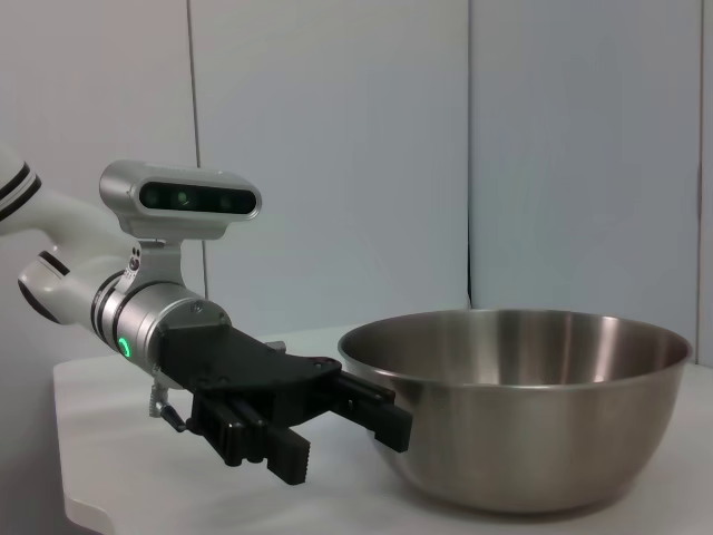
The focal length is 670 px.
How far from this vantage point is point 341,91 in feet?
3.024

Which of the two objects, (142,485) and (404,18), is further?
(404,18)

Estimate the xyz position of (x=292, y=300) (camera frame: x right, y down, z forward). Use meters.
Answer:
(-0.098, 0.043, 0.924)

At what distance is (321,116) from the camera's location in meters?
0.913

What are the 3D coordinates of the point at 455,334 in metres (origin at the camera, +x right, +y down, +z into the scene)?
(0.073, 0.053, 0.540)

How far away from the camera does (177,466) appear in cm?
49.1

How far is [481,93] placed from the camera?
97.8cm

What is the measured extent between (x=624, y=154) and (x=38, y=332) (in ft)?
2.291

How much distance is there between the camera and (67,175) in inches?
30.87

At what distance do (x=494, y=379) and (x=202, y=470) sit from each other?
9.03 inches

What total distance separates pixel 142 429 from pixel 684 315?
0.548 m

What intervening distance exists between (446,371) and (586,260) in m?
0.373

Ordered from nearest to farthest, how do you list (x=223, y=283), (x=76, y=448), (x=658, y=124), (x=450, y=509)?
(x=450, y=509) < (x=76, y=448) < (x=658, y=124) < (x=223, y=283)

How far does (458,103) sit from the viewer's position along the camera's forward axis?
3.303 ft

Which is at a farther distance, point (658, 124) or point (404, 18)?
point (404, 18)

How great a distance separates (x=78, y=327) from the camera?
0.805 m

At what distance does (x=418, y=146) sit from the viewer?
98.5cm

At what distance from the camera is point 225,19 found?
84.3cm

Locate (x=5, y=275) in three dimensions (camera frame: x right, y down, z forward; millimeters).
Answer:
(-401, 8, 760)

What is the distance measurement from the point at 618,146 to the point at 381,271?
1.202ft

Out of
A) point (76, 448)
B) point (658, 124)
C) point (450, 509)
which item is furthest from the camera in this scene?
point (658, 124)

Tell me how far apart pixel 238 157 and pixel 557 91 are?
410mm

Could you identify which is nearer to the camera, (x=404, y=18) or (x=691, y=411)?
(x=691, y=411)
